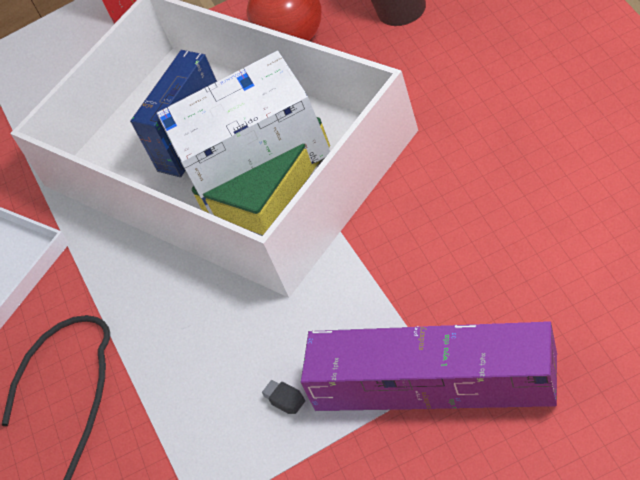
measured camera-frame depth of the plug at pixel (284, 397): 0.964 metres
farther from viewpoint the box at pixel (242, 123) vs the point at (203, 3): the point at (203, 3)
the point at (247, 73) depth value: 1.091 metres
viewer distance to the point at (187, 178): 1.146 metres
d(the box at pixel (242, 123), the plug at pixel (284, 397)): 0.239 metres
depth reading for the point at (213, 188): 1.078 metres
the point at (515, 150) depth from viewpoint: 1.073 metres
